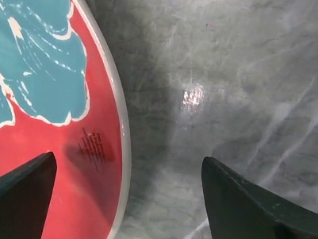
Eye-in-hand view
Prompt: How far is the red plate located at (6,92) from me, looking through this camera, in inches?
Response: roughly 6 in

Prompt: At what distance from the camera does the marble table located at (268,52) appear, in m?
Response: roughly 0.13 m

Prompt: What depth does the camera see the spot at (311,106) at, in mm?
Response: roughly 133 mm

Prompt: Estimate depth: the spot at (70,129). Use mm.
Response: roughly 149 mm

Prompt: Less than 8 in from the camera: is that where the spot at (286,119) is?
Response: yes

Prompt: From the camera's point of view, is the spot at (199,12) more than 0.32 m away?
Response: no

